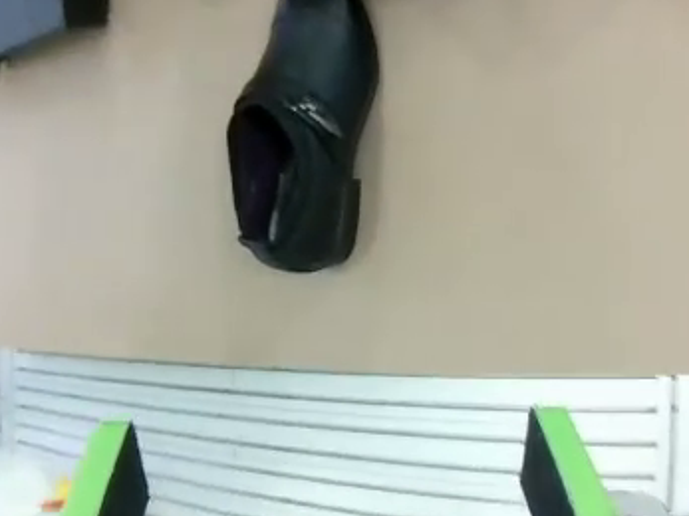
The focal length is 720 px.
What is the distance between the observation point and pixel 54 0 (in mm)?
708

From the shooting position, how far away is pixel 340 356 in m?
0.59

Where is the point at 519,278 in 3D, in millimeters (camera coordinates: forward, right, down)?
(511, 126, 16)

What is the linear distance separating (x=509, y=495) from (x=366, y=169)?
33.3 cm

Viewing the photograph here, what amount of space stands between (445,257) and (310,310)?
0.428 ft

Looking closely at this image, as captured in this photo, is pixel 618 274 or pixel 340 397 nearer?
pixel 618 274

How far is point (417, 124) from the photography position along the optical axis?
21.88 inches

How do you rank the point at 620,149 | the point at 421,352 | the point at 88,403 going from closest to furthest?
the point at 620,149 < the point at 421,352 < the point at 88,403

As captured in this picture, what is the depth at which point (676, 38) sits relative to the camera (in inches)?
17.70

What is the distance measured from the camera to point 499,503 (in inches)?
25.55

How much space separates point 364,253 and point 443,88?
0.478 ft

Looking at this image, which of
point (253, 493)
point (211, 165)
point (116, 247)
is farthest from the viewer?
point (253, 493)

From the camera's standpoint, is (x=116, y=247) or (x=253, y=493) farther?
(x=253, y=493)

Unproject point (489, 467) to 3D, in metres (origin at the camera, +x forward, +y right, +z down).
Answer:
(0.657, 0.138, 0.200)

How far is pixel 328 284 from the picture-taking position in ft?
1.96

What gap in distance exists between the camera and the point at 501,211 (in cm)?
51.9

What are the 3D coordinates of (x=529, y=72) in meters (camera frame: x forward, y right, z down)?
(0.508, 0.137, -0.136)

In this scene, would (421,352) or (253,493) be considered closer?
(421,352)

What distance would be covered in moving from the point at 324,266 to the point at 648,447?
32.4 cm

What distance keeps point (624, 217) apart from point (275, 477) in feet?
1.65

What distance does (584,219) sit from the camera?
486mm

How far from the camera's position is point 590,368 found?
0.48 meters

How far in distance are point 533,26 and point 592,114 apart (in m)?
0.08
